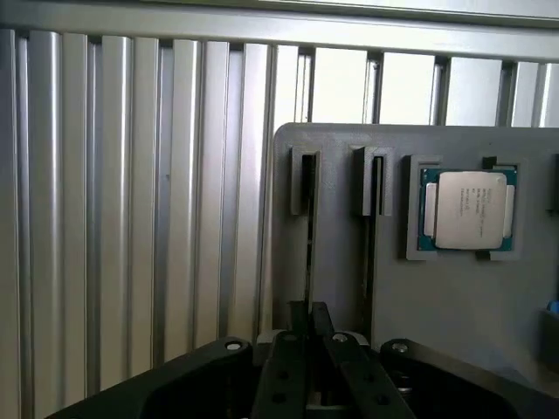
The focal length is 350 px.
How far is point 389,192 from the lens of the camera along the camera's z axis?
0.567 ft

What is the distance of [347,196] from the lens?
0.195 meters

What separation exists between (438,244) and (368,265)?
39 mm

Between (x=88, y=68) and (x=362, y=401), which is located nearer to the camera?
(x=362, y=401)

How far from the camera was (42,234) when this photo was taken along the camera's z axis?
0.657 feet

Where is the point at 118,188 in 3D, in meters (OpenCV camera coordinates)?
(-0.094, -0.014, 0.200)

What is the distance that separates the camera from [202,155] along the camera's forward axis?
0.657 feet

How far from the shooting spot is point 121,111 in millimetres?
197

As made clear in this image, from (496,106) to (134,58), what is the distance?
21.2 centimetres

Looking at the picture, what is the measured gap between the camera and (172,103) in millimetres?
199

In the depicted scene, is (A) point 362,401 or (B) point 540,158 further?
(B) point 540,158

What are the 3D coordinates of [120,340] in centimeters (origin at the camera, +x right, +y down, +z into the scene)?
(-9.5, 7.7, 20.6)

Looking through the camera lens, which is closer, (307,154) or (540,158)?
(307,154)

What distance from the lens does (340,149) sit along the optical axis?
0.192 meters

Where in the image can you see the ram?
(307, 254)

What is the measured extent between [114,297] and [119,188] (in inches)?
2.55

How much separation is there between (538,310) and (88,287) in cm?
26.9

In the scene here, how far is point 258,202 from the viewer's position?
0.203 metres
